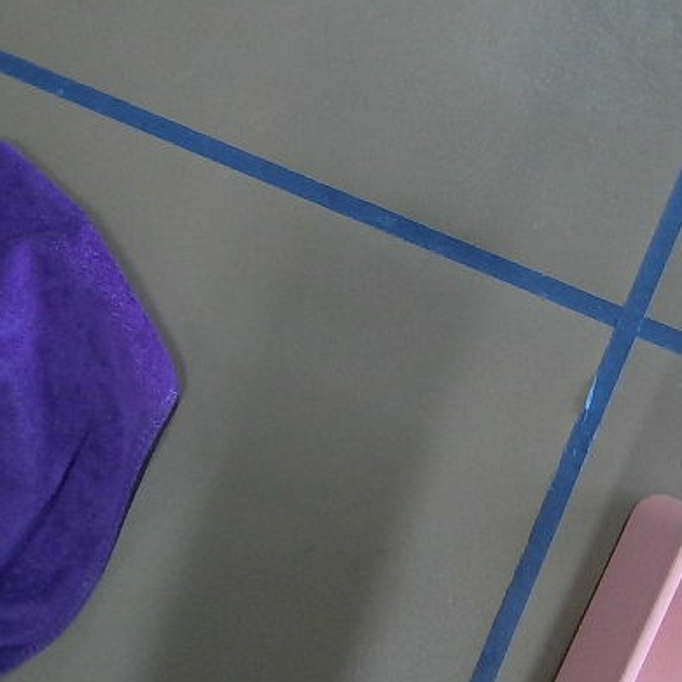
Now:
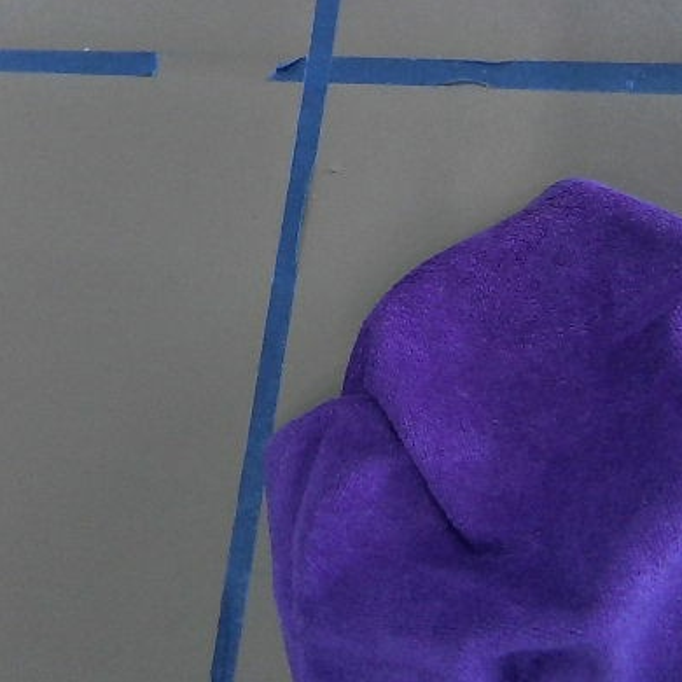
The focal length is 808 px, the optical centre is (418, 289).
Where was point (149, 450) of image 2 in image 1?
out of view
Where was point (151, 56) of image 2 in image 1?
out of view
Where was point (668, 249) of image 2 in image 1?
[40, 204]
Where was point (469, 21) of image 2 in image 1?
out of view
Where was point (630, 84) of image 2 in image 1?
[60, 91]
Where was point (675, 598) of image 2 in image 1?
out of view
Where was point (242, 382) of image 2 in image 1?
out of view
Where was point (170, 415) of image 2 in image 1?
out of view
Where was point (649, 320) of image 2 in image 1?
[8, 245]
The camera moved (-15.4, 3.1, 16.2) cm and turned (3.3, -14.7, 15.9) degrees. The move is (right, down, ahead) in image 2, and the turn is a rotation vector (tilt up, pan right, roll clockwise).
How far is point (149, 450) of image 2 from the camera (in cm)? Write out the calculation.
Same point in image 1: out of view, so can't triangulate
Depth ~ 30.8 cm
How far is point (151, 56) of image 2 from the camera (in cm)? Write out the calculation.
Same point in image 1: out of view, so can't triangulate
Depth ~ 32.5 cm
